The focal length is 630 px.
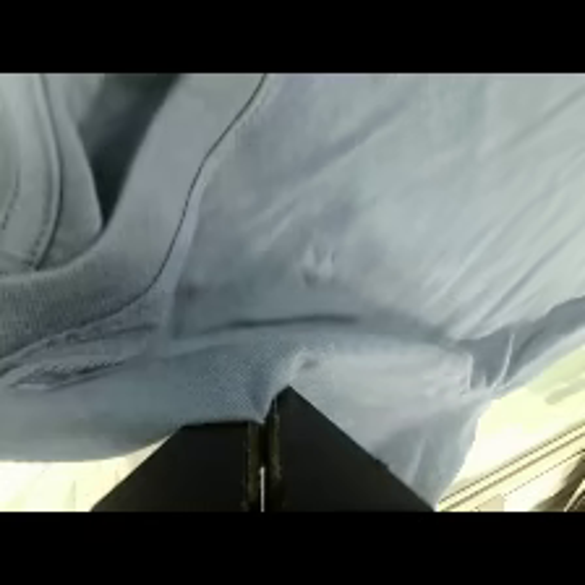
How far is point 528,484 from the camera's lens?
0.534 metres

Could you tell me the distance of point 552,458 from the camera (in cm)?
52.8

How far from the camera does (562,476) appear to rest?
23.00 inches

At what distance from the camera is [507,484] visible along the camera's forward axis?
0.502m

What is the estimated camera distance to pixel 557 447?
20.56 inches

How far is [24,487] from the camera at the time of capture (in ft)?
0.665

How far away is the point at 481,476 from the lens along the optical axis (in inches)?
17.96

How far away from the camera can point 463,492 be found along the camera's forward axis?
45.2cm

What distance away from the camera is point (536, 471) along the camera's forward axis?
0.526 m
